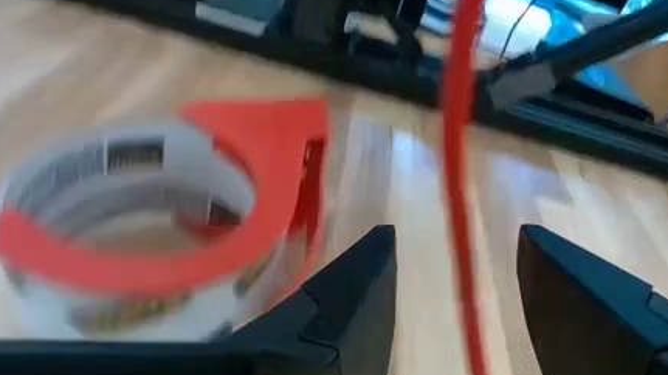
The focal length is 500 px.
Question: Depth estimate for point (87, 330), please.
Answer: 14.4 cm

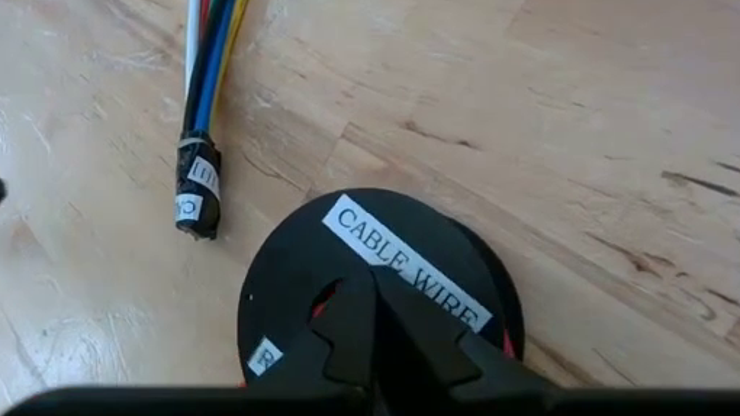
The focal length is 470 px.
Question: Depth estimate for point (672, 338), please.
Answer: 10.0 cm

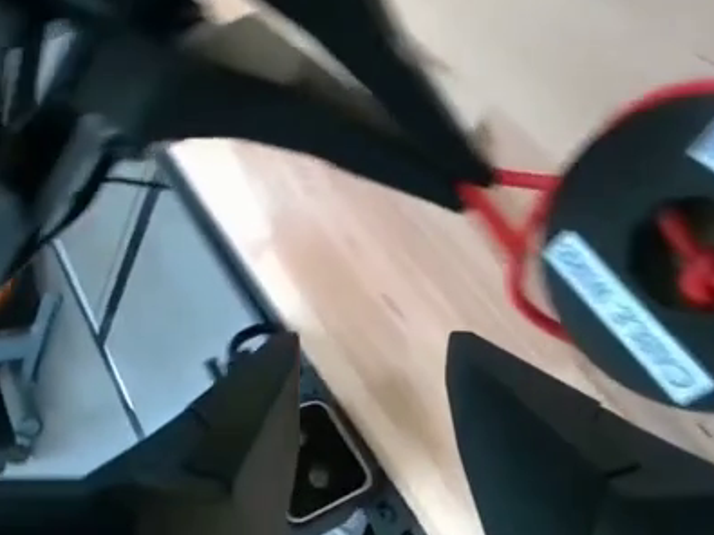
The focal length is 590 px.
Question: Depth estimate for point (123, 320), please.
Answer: 217.6 cm

